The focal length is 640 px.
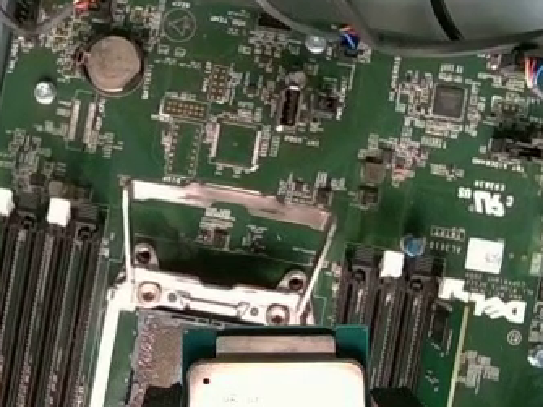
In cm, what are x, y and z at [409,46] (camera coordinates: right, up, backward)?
(4.8, 5.6, -22.5)

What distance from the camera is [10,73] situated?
0.23 metres

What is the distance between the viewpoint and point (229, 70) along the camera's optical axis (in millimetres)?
232

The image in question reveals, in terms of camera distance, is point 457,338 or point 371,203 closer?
point 457,338

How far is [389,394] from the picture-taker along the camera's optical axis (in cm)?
14.7

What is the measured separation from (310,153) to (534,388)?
118mm

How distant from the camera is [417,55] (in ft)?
0.75

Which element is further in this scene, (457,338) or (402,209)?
(402,209)

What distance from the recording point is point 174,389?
0.486 feet

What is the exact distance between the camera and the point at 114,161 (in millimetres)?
231

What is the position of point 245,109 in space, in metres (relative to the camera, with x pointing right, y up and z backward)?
(-0.010, 0.035, -0.233)

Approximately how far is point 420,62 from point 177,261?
0.378 ft

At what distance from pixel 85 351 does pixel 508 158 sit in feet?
0.56

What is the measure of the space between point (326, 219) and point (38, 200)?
4.05 inches

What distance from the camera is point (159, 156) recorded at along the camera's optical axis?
23.2 centimetres

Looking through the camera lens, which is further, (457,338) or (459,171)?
(459,171)

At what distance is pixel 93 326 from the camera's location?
232 millimetres

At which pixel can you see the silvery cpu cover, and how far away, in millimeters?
[224,287], 228 millimeters
